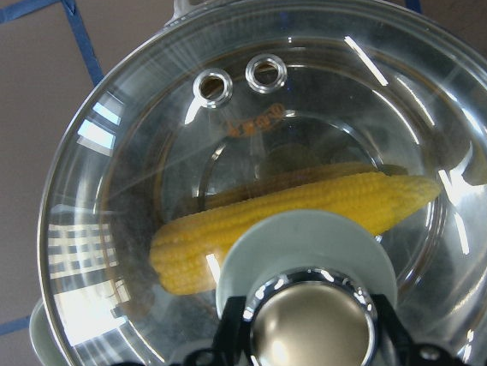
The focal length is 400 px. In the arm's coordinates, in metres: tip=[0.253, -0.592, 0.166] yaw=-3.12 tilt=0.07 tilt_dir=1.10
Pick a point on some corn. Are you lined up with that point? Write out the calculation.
Corn: pixel (375, 200)
Going straight down, the gripper lands at: (305, 316)
Gap right in the image ~ 0.044 m
Gap up in the image ~ 0.029 m
Image right, in the arm's axes = (cos(yaw), sin(yaw)) = (cos(-3.12), sin(-3.12)) = (-1.000, -0.022)
Image up, in the arm's axes = (-sin(yaw), cos(yaw)) = (0.022, -1.000)
Move = gap right * image right + gap up * image up = 0.044 * (-1.000, -0.022) + 0.029 * (0.022, -1.000) = (-0.043, -0.030) m
Target = tip + move = (0.253, -0.592) + (-0.043, -0.030) = (0.210, -0.622) m
Length of the move = sqrt((-0.043)**2 + (-0.030)**2) = 0.052 m
Lined up (within 0.02 m)? 0.052 >= 0.02, so no
